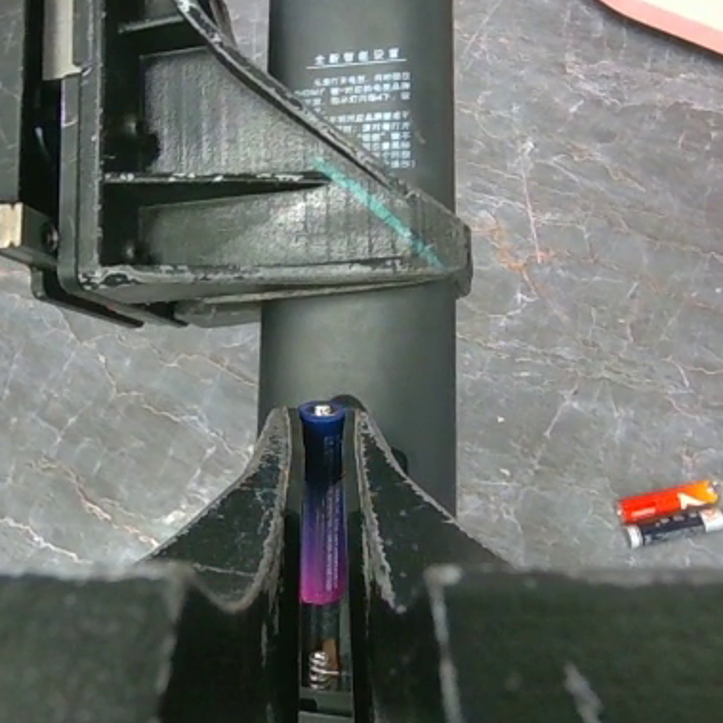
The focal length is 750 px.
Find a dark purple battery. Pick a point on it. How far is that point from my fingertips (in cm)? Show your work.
Where the fingertips would meet: at (323, 432), depth ≈ 14.9 cm
Dark purple battery: at (323, 521), depth ≈ 14.2 cm
Forward = object depth − fingertip depth = 14.2 − 14.9 = -0.7 cm
Right of the fingertips ≈ 0.0 cm
Down from the fingertips ≈ 1.6 cm
Total distance = √(forward² + right² + down²) = √((-0.7)² + 0.0² + 1.6²) = 1.7 cm
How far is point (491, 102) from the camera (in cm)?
45.0
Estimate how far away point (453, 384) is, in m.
0.17
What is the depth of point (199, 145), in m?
0.17
